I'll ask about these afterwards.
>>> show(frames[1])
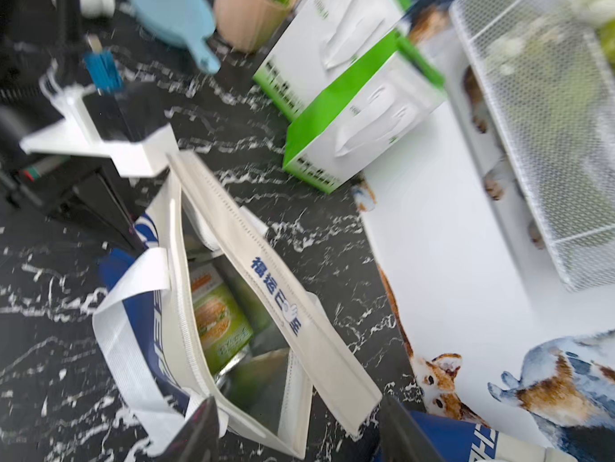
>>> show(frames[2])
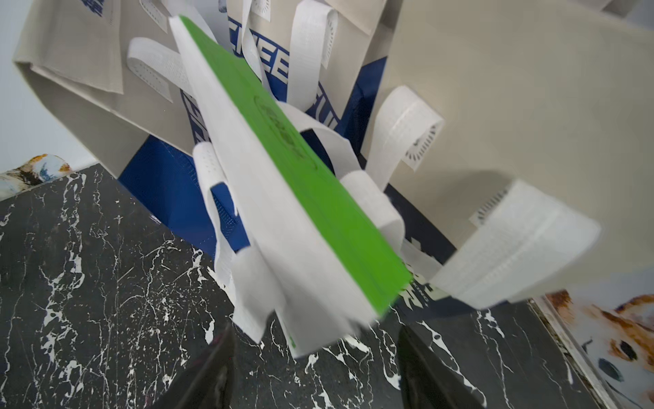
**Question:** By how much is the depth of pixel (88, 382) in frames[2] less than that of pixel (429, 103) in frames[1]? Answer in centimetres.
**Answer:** 16.6 cm

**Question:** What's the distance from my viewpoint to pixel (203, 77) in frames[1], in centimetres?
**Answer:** 52.9 cm

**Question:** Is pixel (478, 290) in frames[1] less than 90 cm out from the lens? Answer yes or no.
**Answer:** yes

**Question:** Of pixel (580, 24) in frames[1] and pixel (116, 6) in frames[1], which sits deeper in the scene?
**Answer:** pixel (116, 6) in frames[1]

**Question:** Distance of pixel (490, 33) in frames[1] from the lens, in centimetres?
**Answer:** 39.5 cm

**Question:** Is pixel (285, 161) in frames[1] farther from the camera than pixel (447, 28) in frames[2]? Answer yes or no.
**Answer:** yes

